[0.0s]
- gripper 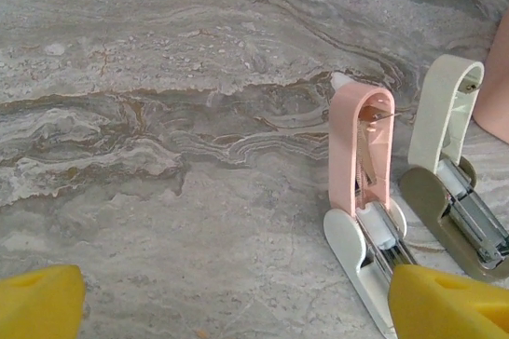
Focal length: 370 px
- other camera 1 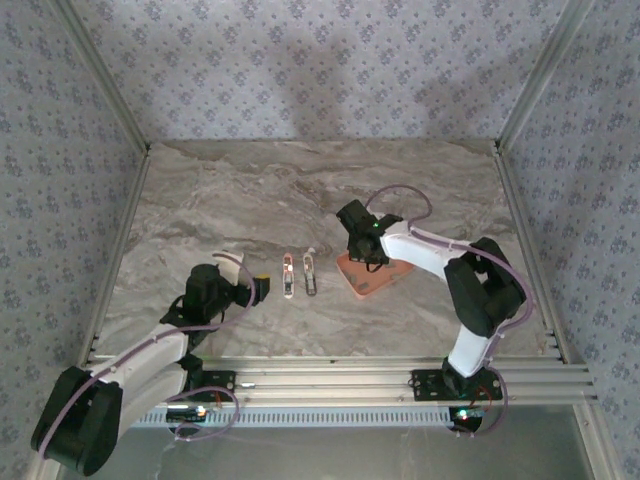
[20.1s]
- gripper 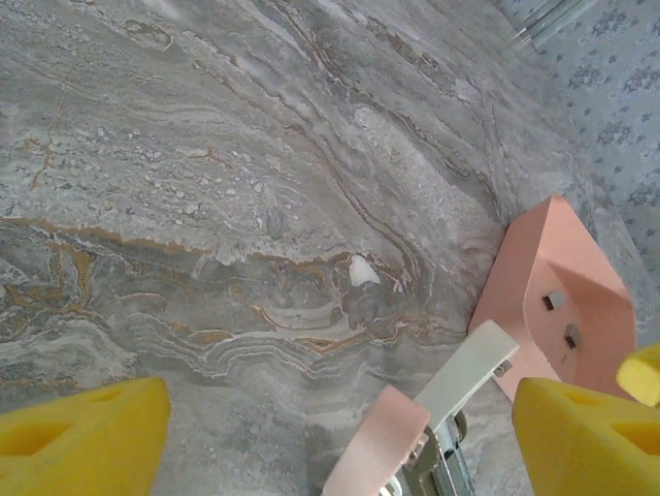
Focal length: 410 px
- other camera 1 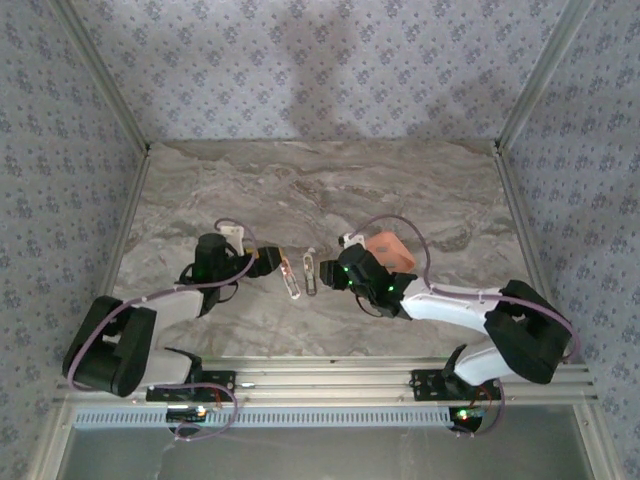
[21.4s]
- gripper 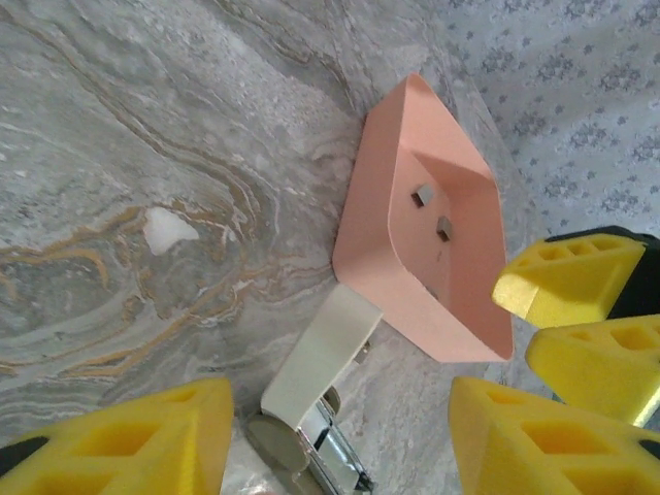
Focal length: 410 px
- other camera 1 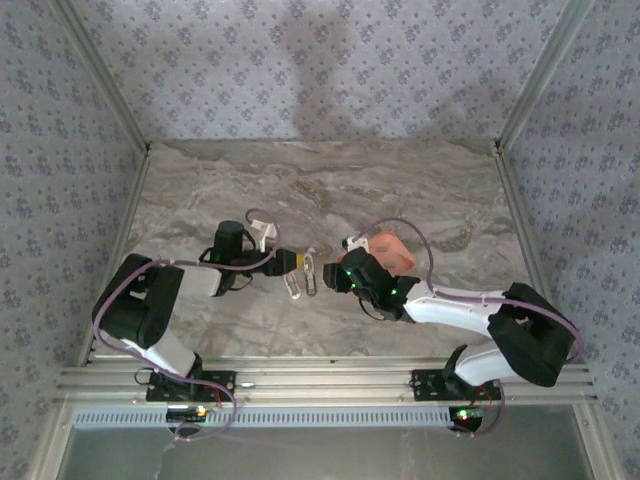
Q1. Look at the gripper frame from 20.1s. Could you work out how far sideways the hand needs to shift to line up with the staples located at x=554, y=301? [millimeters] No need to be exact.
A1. Roughly 183 millimeters to the right.

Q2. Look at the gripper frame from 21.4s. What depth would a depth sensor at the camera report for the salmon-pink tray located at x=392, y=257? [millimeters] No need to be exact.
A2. The salmon-pink tray located at x=392, y=257 sits about 185 millimeters away.

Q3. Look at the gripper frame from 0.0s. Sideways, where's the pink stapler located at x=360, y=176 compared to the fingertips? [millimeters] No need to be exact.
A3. Should be 55 millimeters to the right.

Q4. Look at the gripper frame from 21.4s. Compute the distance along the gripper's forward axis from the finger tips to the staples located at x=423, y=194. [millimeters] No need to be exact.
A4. Roughly 235 millimeters ahead of the tips.

